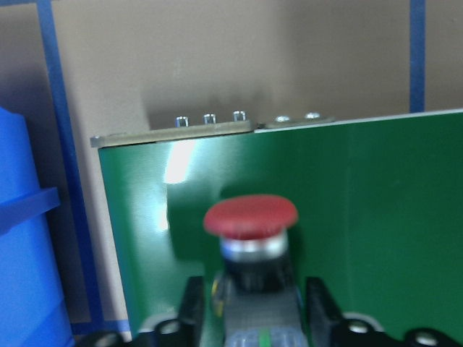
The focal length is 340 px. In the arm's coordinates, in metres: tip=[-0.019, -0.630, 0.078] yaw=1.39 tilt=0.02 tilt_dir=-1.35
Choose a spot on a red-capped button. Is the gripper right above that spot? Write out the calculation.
Red-capped button: pixel (248, 217)
Spot straight below the gripper: (259, 295)
Gap right in the picture ≈ -0.004 m
Gap up in the picture ≈ 0.039 m
Picture right, in the arm's axes = (cos(yaw), sin(yaw)) = (cos(1.39), sin(1.39)) = (0.180, 0.984)
Picture up, in the arm's axes = (-sin(yaw), cos(yaw)) = (-0.984, 0.180)
Move = gap right × picture right + gap up × picture up = -0.004 × (0.180, 0.984) + 0.039 × (-0.984, 0.180) = (-0.039, 0.003) m
New position = tip + move = (-0.019, -0.630) + (-0.039, 0.003) = (-0.058, -0.627) m
Distance to move = √((-0.039)² + 0.003²) = 0.039 m
Lined up (within 0.02 m)? 0.039 ≥ 0.02, so no
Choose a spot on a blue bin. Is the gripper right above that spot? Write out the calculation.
Blue bin: pixel (34, 321)
Spot straight below the gripper: (259, 295)
Gap right in the picture ≈ -0.141 m
Gap up in the picture ≈ -0.039 m
Picture right, in the arm's axes = (cos(yaw), sin(yaw)) = (cos(1.39), sin(1.39)) = (0.180, 0.984)
Picture up, in the arm's axes = (-sin(yaw), cos(yaw)) = (-0.984, 0.180)
Move = gap right × picture right + gap up × picture up = -0.141 × (0.180, 0.984) + (-0.039) × (-0.984, 0.180) = (0.013, -0.146) m
New position = tip + move = (-0.019, -0.630) + (0.013, -0.146) = (-0.006, -0.776) m
Distance to move = √(0.013² + (-0.146)²) = 0.147 m
Lined up (within 0.02 m)? 0.147 ≥ 0.02, so no
